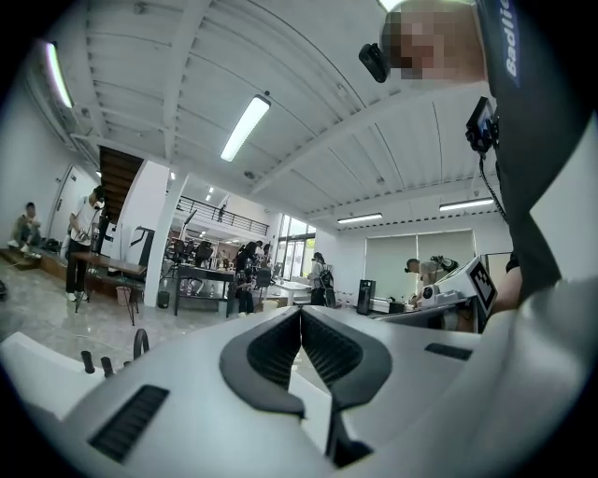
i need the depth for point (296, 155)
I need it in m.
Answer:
1.956 metres
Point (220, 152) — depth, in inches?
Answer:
83.7 inches
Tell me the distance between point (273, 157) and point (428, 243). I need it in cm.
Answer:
468.9 centimetres
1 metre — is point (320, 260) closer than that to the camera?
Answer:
no
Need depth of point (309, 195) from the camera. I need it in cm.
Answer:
329.5 centimetres
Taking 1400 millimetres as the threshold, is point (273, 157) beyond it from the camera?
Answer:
yes
